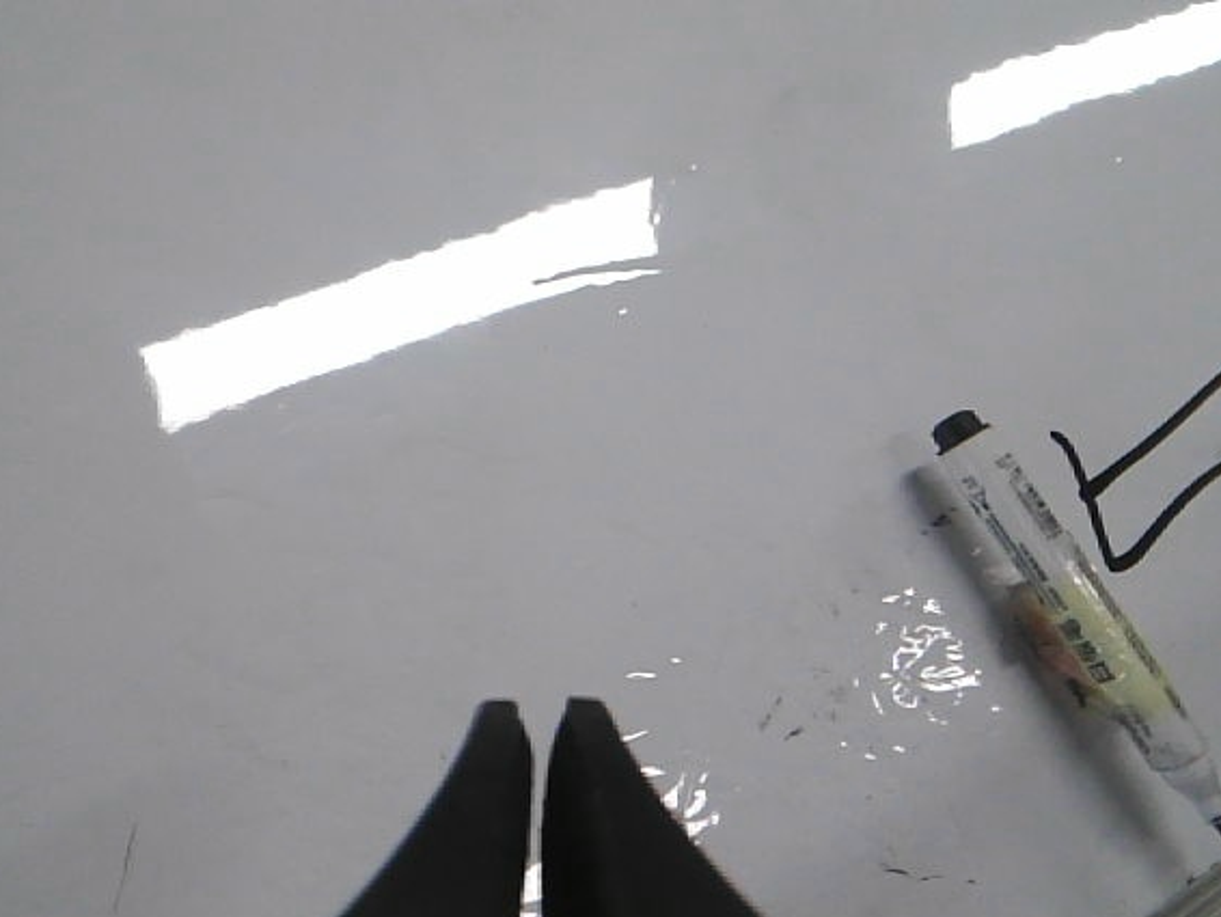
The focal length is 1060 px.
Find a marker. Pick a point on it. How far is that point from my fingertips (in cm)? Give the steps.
Where the fingertips would meet: at (534, 777), depth ~ 11.6 cm
Marker: at (1066, 613), depth ~ 28.7 cm
Forward = object depth - fingertip depth = 28.7 - 11.6 = 17.1 cm
Right of the fingertips ~ 14.2 cm
Down from the fingertips ~ 0.4 cm
Straight-line distance = sqrt(forward**2 + right**2 + down**2) = sqrt(17.1**2 + 14.2**2 + 0.4**2) = 22.2 cm
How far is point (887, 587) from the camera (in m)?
0.295
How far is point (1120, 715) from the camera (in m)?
0.288
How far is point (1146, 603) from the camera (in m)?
0.314
